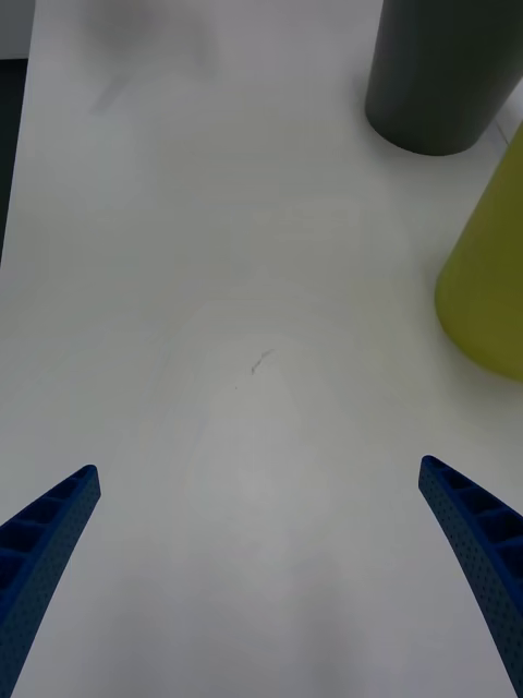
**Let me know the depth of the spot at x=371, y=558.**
12.7 inches.

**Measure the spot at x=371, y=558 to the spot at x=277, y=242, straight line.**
11.9 inches.

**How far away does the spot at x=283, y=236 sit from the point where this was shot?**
17.7 inches.

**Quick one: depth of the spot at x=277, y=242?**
17.5 inches.

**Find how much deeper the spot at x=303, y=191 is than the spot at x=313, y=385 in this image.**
4.0 inches.

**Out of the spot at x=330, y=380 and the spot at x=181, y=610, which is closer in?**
The spot at x=181, y=610.

